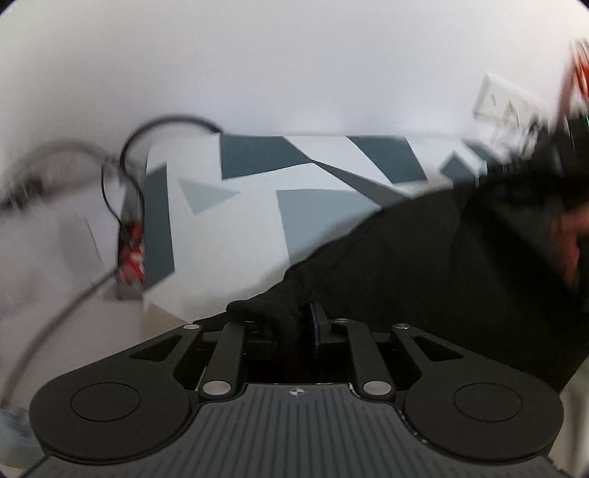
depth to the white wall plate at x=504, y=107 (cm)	41.8
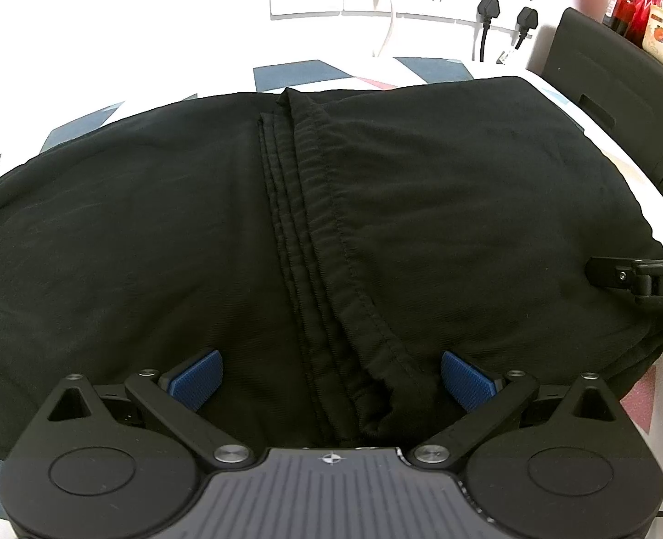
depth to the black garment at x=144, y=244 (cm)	18.5
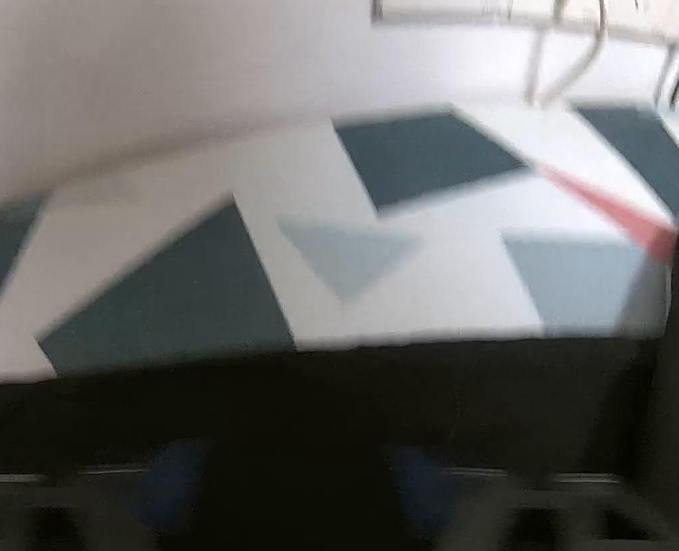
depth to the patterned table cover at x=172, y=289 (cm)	20.1
